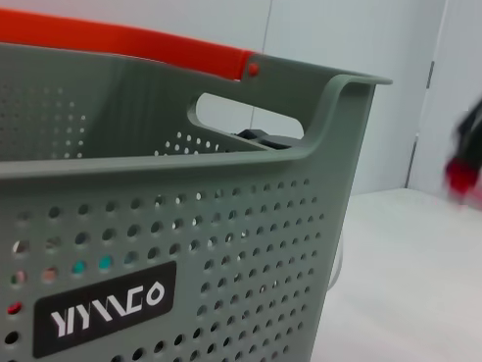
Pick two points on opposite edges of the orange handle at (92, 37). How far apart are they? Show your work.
Physical span ≈ 2.3 cm
Edges: (90, 51), (95, 21)
Apparent span = √((95 − 90)² + (51 − 21)²) = 30 px
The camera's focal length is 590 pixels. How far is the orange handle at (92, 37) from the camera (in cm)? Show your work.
Depth = focal length × physical span / apparent span = 590 × 2.3 / 30 = 45.2 cm
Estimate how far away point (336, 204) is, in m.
0.32
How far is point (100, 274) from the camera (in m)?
0.21
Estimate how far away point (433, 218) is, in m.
0.82
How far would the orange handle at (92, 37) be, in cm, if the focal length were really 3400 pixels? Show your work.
Depth = focal length × physical span / apparent span = 3400 × 2.3 / 30 = 260.7 cm
